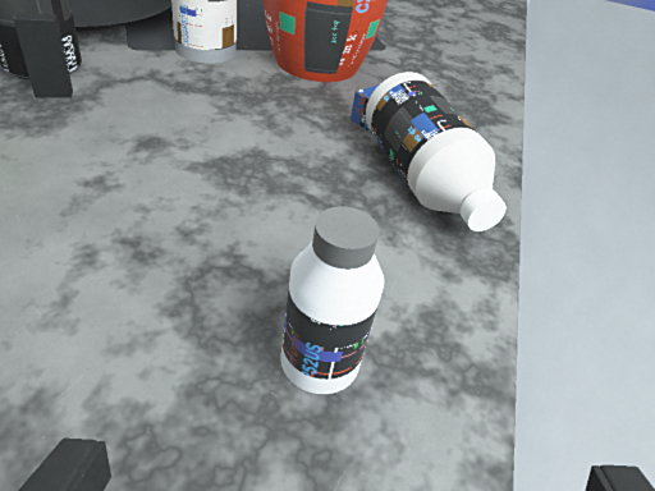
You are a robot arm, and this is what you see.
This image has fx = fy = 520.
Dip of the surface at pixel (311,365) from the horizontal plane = 90 degrees
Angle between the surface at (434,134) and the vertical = 56 degrees
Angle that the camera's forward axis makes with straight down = 48 degrees
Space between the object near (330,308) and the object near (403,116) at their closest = 126 millimetres
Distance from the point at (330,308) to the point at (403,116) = 237 millimetres
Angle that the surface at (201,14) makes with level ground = 90 degrees
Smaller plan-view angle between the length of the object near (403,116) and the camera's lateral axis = 72 degrees
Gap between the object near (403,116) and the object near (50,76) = 276 millimetres
